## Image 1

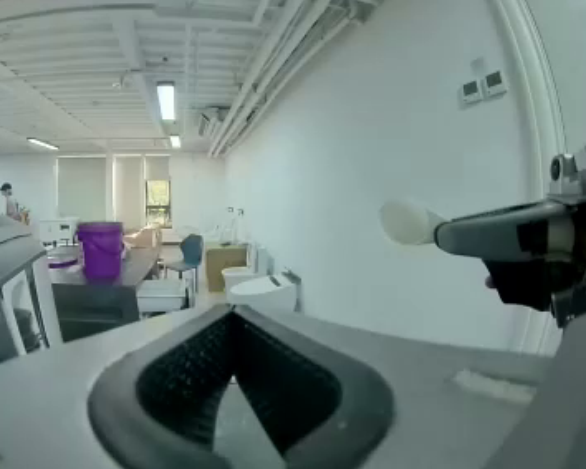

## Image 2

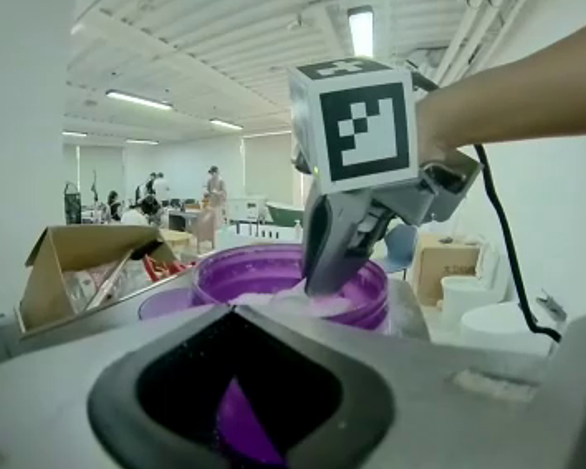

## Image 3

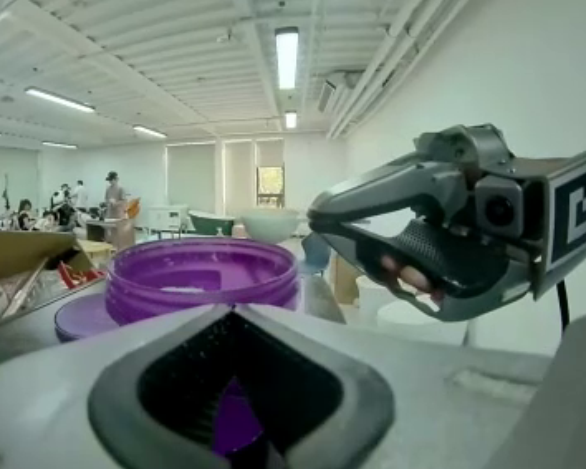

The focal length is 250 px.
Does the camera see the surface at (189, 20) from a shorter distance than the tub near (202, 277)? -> no
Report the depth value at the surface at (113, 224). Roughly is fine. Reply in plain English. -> Close to 3.4 metres.
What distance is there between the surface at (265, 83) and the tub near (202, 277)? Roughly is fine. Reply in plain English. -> Around 3.1 metres, point to point.
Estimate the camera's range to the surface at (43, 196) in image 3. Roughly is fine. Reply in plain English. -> Somewhere near 3.1 metres.
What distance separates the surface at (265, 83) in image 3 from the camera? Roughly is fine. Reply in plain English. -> The surface at (265, 83) in image 3 sits about 2.8 metres away.
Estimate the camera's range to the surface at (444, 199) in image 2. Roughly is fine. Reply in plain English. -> Roughly 0.2 metres from the viewpoint.
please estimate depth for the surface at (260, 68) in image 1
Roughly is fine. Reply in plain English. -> 1.8 metres.
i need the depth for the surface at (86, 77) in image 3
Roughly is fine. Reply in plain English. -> The camera is 2.1 metres from the surface at (86, 77) in image 3.
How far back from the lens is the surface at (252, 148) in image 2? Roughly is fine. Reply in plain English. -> Around 4.5 metres.
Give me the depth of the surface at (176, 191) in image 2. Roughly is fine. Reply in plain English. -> The depth is 4.3 metres.
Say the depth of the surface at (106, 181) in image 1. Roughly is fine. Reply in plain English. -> Maybe 3.9 metres.
